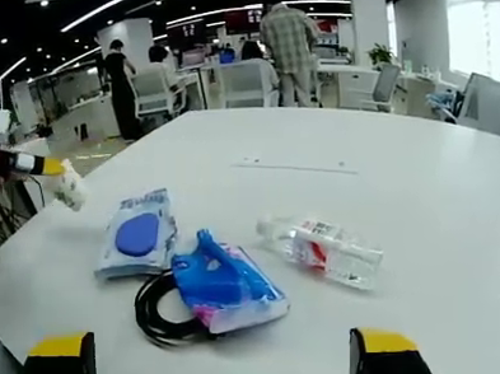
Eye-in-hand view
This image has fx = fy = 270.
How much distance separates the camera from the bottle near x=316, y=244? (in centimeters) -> 29.7 centimeters.
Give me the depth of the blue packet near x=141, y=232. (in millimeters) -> 424 millimeters.
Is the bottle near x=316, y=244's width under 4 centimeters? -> No.
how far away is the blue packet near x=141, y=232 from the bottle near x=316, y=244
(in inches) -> 10.6 inches.
